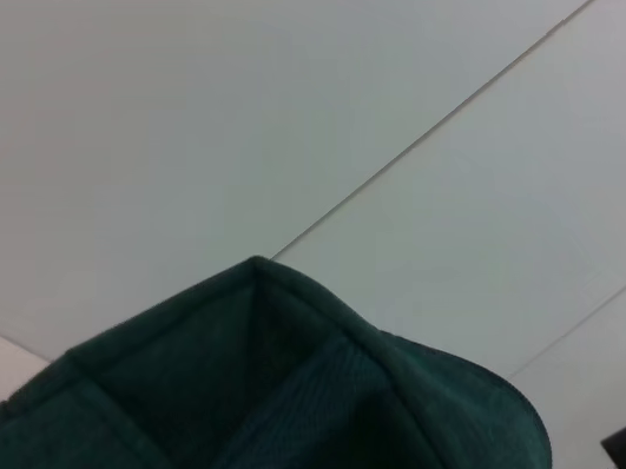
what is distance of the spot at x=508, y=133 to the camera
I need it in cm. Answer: 53.9 cm from the camera.
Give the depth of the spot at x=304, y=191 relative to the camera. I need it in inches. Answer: Roughly 19.3 in.
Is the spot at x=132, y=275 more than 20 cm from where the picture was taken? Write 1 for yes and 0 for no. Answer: 1
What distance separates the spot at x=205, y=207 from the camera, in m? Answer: 0.463 m.
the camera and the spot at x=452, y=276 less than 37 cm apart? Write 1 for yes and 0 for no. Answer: 0
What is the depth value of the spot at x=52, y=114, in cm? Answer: Estimated at 38.6 cm.
